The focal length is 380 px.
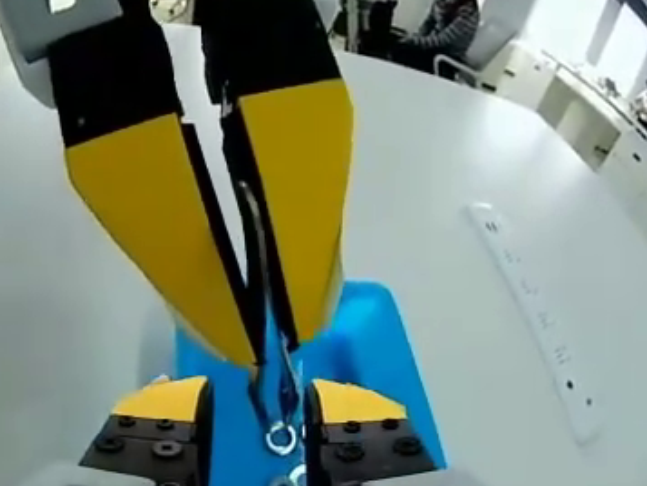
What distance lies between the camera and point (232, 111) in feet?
0.211

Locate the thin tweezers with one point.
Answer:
(289, 385)

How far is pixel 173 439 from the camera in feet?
0.244

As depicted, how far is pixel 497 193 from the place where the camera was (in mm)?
481

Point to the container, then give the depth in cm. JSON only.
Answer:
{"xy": [377, 365], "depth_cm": 22.2}

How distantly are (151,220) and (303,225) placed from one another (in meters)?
0.026

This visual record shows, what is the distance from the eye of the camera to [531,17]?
3.298 m

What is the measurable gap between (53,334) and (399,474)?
0.683 ft

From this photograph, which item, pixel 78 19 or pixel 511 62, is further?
pixel 511 62

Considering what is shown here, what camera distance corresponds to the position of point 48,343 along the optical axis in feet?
0.582

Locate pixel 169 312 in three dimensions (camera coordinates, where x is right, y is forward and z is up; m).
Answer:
(-0.095, 0.224, -0.045)

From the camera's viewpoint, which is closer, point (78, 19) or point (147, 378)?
point (78, 19)

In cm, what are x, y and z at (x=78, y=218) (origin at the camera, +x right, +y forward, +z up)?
(-18.1, 24.3, 1.6)

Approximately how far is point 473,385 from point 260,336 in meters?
0.248

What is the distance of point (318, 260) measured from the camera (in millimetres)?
69

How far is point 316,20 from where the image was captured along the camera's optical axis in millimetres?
65

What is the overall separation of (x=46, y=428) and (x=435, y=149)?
520 millimetres

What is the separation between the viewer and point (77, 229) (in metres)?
0.236

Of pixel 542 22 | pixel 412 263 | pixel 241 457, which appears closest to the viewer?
pixel 241 457
